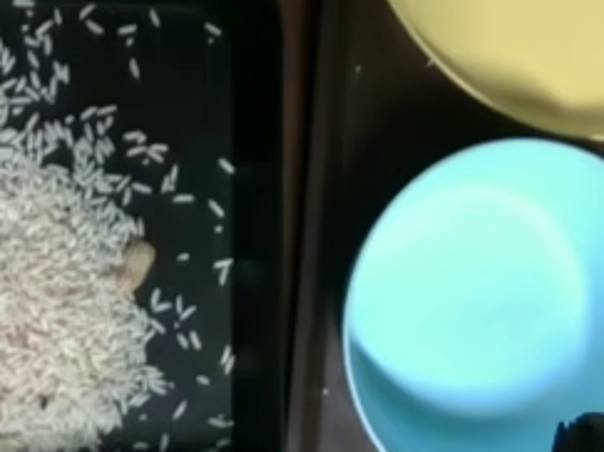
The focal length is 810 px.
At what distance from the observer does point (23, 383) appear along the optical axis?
0.264 meters

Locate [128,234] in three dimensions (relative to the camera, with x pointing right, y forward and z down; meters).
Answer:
(-0.060, 0.275, 0.003)

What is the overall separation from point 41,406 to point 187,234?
7.5 centimetres

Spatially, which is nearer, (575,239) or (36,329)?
(36,329)

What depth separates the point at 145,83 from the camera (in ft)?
0.906

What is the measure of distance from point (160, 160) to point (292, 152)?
0.046 metres

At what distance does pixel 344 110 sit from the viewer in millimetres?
293

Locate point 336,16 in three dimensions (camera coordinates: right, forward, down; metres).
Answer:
(0.012, 0.286, -0.075)

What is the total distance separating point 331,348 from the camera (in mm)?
294

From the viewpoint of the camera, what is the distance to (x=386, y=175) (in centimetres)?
29.7

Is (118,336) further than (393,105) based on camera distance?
No

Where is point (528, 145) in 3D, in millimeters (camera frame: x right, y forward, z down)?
(71, 258, -26)

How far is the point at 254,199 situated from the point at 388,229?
4.9 cm

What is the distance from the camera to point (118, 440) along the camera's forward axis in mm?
276

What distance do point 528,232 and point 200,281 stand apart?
0.120 metres

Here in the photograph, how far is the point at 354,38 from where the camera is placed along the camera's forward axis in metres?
0.292

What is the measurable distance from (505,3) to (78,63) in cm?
16.0

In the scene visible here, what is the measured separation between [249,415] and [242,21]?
0.445ft

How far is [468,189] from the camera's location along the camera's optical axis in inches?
11.34

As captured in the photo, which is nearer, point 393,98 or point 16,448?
point 16,448

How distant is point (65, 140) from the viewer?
27.0 cm
